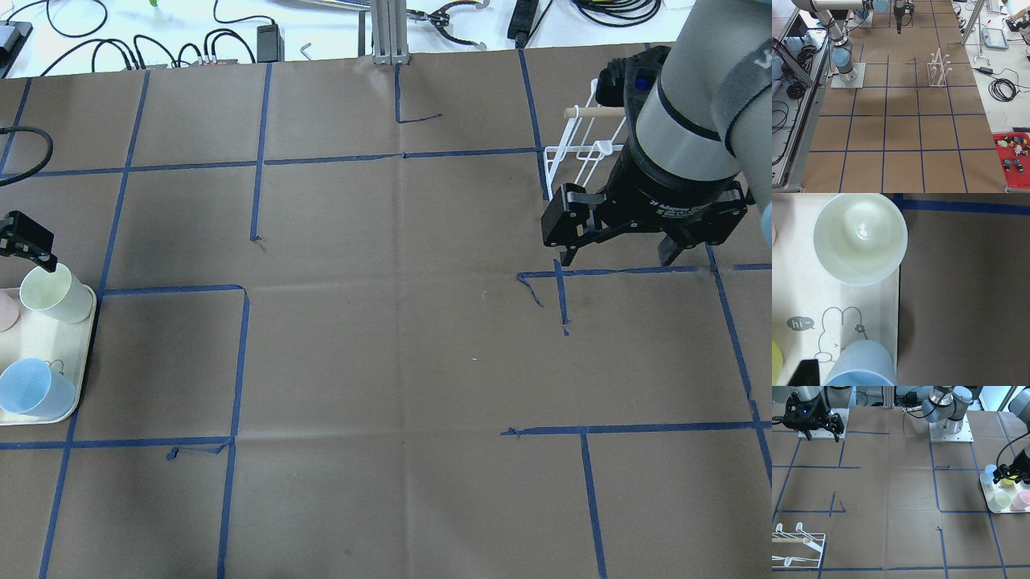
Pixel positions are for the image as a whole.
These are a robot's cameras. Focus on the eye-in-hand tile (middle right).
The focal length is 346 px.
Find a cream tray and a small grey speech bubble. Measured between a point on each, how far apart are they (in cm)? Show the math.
Cream tray: at (885, 311), depth ≈ 37.0 cm
Small grey speech bubble: at (799, 323), depth ≈ 36.8 cm
Gap in the image plane ≈ 9.2 cm
Depth gap = 37.0 - 36.8 = 0.2 cm
Straight-line distance = √(gap in the image plane² + depth gap²) = √(9.2² + 0.2²) = 9.2 cm
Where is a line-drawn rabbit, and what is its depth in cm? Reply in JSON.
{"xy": [840, 336], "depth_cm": 37.3}
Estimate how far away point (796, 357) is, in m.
0.37
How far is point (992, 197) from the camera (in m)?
0.36
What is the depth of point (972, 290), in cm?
37.1
